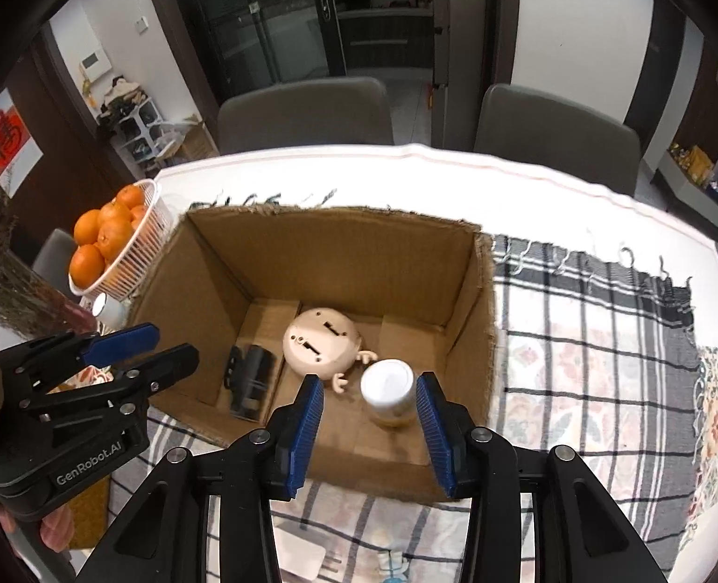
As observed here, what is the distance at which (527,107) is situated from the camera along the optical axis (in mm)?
370

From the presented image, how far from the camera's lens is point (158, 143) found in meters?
1.202

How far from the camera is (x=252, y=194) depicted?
0.432m

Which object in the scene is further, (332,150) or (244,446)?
(332,150)

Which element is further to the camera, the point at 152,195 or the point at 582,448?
the point at 152,195

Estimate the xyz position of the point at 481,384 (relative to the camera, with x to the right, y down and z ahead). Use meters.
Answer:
(0.056, 0.042, 0.118)

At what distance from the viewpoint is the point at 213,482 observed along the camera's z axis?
0.061m

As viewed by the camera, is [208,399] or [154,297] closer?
[154,297]

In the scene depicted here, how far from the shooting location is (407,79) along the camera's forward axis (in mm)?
2250

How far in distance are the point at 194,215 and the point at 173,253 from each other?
3.5cm

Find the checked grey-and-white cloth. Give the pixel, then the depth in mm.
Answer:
(597, 322), 252 mm

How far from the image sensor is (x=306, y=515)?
8.12 inches

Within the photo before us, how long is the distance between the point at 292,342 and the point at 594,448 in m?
0.330

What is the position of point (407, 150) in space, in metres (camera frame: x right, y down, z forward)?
(0.078, -0.235, 0.433)

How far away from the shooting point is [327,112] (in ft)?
1.453

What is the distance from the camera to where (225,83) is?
115.3cm

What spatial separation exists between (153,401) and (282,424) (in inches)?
5.44

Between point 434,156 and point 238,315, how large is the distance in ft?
1.224
